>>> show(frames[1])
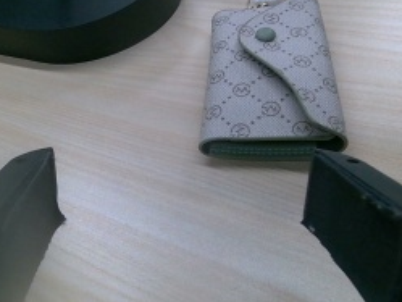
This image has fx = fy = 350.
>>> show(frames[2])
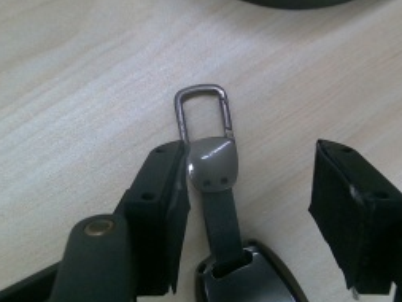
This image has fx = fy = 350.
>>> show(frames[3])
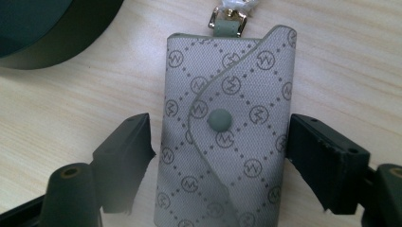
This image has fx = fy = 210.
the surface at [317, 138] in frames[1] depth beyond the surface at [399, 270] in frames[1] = 9 centimeters.
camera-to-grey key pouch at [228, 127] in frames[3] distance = 9 centimeters.
